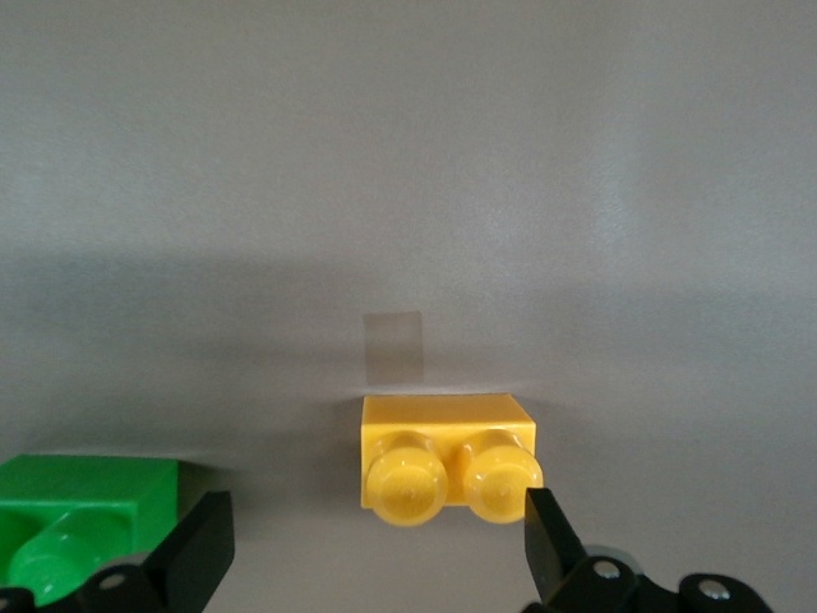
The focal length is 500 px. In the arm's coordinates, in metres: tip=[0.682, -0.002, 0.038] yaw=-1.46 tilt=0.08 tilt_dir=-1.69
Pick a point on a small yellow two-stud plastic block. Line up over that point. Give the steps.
Small yellow two-stud plastic block: at (435, 452)
Going straight down, the gripper lands at: (381, 499)
Offset right in the image: about 0.020 m
Offset up in the image: about 0.013 m
Image right, in the arm's axes = (cos(yaw), sin(yaw)) = (cos(-1.46), sin(-1.46)) = (0.111, -0.994)
Image up, in the arm's axes = (-sin(yaw), cos(yaw)) = (0.994, 0.111)
Move = offset right * image right + offset up * image up = 0.020 * (0.111, -0.994) + 0.013 * (0.994, 0.111) = (0.015, -0.018) m
Target = tip + move = (0.682, -0.002) + (0.015, -0.018) = (0.697, -0.020) m
Distance to move = sqrt(0.015^2 + (-0.018)^2) = 0.023 m
Lined up to begin with (within 0.02 m)? 0.023 >= 0.02, so no
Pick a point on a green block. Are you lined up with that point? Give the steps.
Green block: at (74, 511)
Going straight down, the gripper lands at: (381, 499)
Offset right in the image: about -0.102 m
Offset up in the image: about -0.002 m
Image right, in the arm's axes = (cos(yaw), sin(yaw)) = (cos(-1.46), sin(-1.46)) = (0.111, -0.994)
Image up, in the arm's axes = (-sin(yaw), cos(yaw)) = (0.994, 0.111)
Move = offset right * image right + offset up * image up = -0.102 * (0.111, -0.994) + (-0.002) * (0.994, 0.111) = (-0.013, 0.101) m
Target = tip + move = (0.682, -0.002) + (-0.013, 0.101) = (0.669, 0.099) m
Distance to move = sqrt((-0.013)^2 + 0.101^2) = 0.102 m
Lined up (within 0.02 m)? 0.102 >= 0.02, so no
